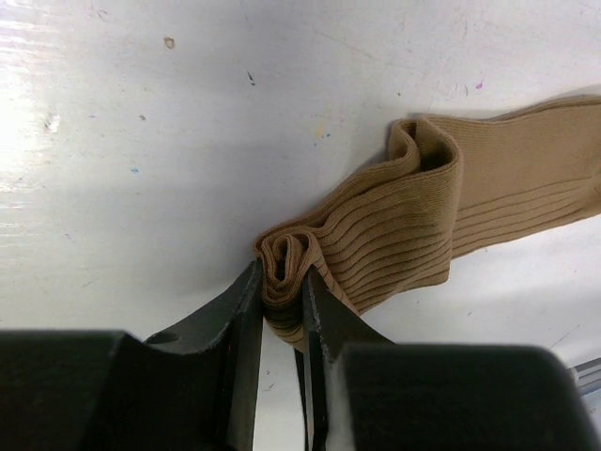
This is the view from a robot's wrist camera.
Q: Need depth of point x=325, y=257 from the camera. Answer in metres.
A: 0.156 metres.
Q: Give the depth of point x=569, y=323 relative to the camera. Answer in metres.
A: 0.345 metres.
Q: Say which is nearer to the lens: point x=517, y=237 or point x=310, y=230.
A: Point x=310, y=230.
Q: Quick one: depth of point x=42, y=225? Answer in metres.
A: 0.115 metres.
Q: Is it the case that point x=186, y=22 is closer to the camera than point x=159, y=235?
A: Yes.
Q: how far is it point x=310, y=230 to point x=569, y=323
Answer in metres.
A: 0.331 metres.
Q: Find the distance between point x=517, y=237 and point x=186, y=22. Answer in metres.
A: 0.201 metres.
